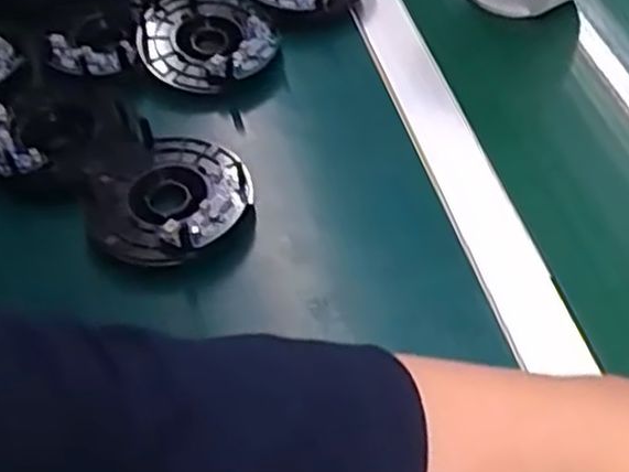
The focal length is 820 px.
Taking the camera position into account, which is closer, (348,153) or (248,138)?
(248,138)

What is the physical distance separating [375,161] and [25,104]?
0.275 metres

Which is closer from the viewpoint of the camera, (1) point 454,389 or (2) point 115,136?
(1) point 454,389

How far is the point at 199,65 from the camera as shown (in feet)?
1.965

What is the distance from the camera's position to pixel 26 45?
0.607 m

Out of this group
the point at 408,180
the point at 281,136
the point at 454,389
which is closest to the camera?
the point at 454,389

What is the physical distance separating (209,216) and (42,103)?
6.82 inches

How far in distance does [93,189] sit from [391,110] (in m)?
0.257

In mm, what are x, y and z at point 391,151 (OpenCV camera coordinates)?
(65, -70, 685)

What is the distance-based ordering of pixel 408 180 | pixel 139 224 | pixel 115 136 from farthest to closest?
1. pixel 408 180
2. pixel 115 136
3. pixel 139 224

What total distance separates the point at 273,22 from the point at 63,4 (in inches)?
6.72

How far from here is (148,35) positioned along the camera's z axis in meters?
0.610

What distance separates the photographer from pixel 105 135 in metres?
0.565

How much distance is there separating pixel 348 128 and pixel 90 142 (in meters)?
0.210

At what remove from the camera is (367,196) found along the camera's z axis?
2.321 ft

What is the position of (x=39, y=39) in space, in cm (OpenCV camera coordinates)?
(-20.1, -14.4, 60.9)

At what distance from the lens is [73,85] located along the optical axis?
0.595 metres

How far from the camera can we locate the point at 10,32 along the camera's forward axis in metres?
0.618

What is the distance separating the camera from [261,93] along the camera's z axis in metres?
0.603

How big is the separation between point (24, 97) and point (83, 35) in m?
0.077

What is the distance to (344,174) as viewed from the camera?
689 millimetres

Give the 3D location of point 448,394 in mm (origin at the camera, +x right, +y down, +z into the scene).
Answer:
(39, 46, 240)

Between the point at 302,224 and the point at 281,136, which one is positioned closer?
the point at 281,136
